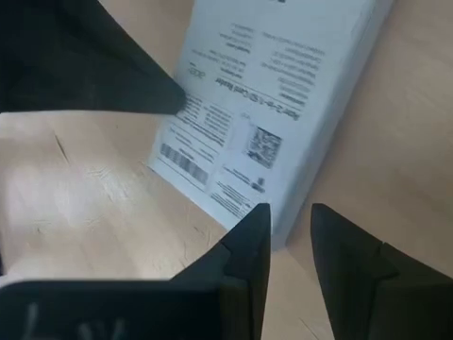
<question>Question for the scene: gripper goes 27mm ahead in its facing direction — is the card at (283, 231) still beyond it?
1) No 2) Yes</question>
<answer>1</answer>
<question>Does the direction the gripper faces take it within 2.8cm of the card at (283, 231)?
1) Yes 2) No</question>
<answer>1</answer>
